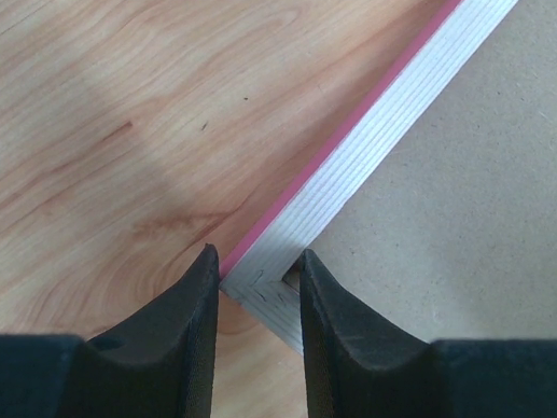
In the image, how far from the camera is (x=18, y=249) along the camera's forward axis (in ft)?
0.489

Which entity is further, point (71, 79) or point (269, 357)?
point (269, 357)

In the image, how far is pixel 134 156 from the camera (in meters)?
0.151

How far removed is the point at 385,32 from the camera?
0.518 ft

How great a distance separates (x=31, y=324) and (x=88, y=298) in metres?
0.021

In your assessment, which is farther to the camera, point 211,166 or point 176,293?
point 211,166

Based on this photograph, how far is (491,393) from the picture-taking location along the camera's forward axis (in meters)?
0.033

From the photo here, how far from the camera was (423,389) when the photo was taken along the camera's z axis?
0.130 feet

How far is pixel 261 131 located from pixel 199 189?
0.092 feet

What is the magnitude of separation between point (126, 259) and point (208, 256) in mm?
39

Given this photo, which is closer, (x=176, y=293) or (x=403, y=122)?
(x=176, y=293)

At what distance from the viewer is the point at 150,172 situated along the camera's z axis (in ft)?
0.500

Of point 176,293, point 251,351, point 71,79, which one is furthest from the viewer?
point 251,351

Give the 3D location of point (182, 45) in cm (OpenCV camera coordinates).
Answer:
(-3.1, -5.3, 14.8)

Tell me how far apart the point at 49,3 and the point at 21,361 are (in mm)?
141

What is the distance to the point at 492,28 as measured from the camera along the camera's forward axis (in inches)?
6.14

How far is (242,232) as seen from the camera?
0.160m

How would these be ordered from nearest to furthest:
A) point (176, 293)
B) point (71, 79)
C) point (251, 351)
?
point (176, 293) → point (71, 79) → point (251, 351)

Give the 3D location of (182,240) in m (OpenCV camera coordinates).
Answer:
(-0.033, 0.011, 0.157)

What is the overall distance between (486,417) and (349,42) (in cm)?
14.4

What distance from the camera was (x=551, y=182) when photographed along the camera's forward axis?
0.172 metres

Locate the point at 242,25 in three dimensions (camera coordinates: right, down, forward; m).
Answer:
(-0.012, -0.060, 0.150)

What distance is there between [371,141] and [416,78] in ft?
0.085
